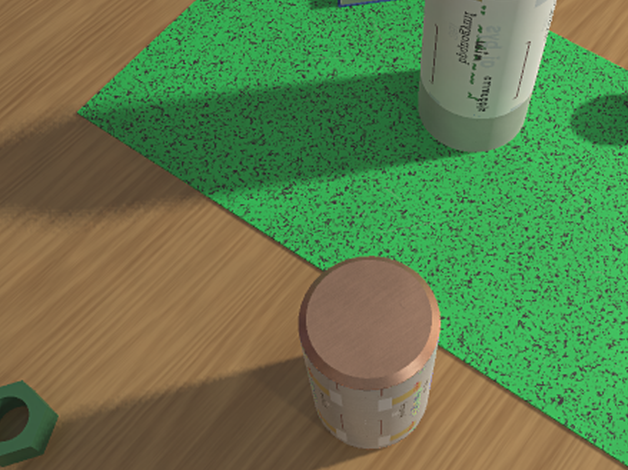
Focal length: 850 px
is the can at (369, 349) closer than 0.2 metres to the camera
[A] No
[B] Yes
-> [A]
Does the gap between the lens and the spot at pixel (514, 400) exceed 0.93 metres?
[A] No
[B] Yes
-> [A]
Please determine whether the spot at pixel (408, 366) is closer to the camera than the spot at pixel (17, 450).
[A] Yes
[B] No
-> [A]
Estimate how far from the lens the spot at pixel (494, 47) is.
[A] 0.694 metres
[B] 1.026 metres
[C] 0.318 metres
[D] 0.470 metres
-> [D]
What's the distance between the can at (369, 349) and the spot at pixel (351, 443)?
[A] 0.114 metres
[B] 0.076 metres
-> [A]
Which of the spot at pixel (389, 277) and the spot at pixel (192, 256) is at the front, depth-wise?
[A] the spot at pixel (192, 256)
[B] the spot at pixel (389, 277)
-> [B]
